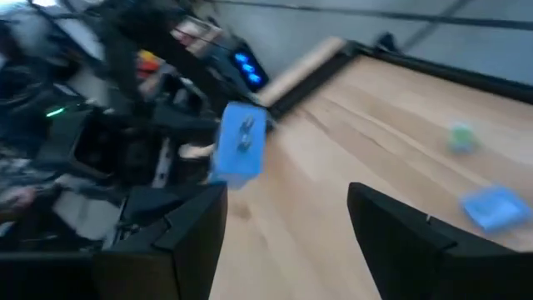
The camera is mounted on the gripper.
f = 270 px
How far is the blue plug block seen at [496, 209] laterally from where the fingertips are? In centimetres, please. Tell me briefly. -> Looks like 27.6 centimeters right.
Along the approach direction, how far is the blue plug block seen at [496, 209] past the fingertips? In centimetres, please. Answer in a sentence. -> It's 19.0 centimeters.
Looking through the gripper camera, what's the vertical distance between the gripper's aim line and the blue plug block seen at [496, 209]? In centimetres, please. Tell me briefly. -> Target offset 13.2 centimeters down.
